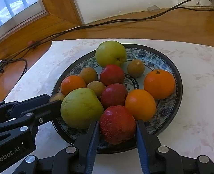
(1) Could you figure out which of the point at 82,112 and the point at 32,158 is farther away?
Solution: The point at 82,112
(2) what depth is the wooden counter at pixel 173,28 at
Report lengths in mm.
Solution: 278 mm
(3) Would you say the orange at pixel 141,104 sits under 80 mm away from the camera? Reply YES or NO.
Solution: NO
(4) quick q: the point at 15,99 under 370 mm from the cam? Reply YES or NO.
Solution: YES
(5) From the camera's viewpoint, is the point at 107,155 closer in than the red apple at pixel 117,124? Reply YES or NO.
Solution: NO
(6) From this vantage point, how far off is the point at 170,45, in mm?
Solution: 228 mm
(7) So how far is the orange at pixel 141,104 from the point at 82,112, in mm?
Solution: 56 mm
